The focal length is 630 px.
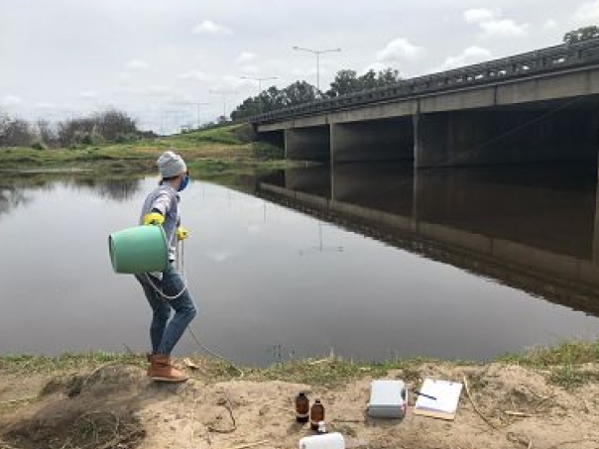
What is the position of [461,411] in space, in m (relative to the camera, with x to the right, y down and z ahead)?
(1.28, 1.48, 5.01)

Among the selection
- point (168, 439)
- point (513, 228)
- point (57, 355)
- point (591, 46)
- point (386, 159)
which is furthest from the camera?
point (386, 159)

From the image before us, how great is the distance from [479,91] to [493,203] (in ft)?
41.7

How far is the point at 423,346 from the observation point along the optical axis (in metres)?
8.20

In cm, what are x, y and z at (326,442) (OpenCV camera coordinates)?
(18, 147, 427)

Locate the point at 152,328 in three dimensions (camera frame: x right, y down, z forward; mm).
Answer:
(-1369, 967, 5880)

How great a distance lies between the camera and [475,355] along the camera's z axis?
7865 millimetres

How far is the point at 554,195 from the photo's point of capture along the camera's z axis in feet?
76.9

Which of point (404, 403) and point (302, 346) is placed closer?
point (404, 403)

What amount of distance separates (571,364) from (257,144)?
64.7 metres

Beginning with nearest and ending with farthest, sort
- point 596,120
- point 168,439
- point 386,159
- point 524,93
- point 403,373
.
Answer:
point 168,439
point 403,373
point 524,93
point 596,120
point 386,159

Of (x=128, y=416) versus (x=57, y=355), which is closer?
(x=128, y=416)

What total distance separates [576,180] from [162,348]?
27.2 meters

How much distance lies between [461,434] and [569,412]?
38.6 inches

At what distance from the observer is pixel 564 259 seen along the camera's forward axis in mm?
13079

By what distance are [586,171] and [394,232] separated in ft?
69.2

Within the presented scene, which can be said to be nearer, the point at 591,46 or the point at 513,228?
the point at 513,228

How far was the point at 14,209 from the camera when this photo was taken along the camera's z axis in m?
27.3

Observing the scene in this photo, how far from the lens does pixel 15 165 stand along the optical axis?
63.4 meters

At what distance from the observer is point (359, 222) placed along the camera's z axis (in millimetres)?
19875

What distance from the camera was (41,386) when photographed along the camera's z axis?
20.0ft

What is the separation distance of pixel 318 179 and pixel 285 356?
100 ft

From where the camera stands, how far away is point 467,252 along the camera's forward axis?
47.4 feet
